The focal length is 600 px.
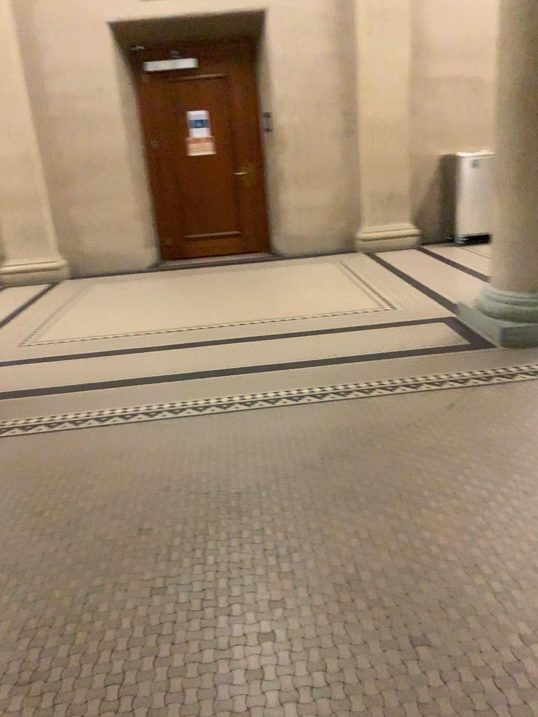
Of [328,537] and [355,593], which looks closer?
[355,593]

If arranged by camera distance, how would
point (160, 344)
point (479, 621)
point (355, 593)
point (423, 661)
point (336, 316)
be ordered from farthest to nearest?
point (336, 316) → point (160, 344) → point (355, 593) → point (479, 621) → point (423, 661)

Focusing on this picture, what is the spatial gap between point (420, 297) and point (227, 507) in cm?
306

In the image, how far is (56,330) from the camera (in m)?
4.67

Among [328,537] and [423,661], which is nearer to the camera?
[423,661]

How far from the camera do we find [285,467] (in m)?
2.44

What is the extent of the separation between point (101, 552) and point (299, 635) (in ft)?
2.53

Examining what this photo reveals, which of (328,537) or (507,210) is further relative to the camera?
(507,210)

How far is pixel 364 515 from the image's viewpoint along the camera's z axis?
2082mm

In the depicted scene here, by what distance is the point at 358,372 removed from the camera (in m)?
3.38

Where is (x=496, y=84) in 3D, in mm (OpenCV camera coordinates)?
(1303, -1524, 3408)

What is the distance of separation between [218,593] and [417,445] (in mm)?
1138

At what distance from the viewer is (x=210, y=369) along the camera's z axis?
3607mm

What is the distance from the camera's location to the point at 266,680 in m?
1.47

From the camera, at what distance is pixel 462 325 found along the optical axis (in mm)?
3943

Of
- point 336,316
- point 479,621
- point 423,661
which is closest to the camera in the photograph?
point 423,661

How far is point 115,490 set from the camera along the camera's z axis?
238cm

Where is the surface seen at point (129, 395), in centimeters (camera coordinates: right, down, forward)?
(-78, 25, 334)

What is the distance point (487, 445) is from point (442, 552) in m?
0.76

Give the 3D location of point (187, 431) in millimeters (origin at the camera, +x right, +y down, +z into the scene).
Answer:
(-381, 384, 2840)

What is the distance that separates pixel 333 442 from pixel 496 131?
7.00 ft

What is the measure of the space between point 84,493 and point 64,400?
1.08m

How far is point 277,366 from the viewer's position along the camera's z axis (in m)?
3.56
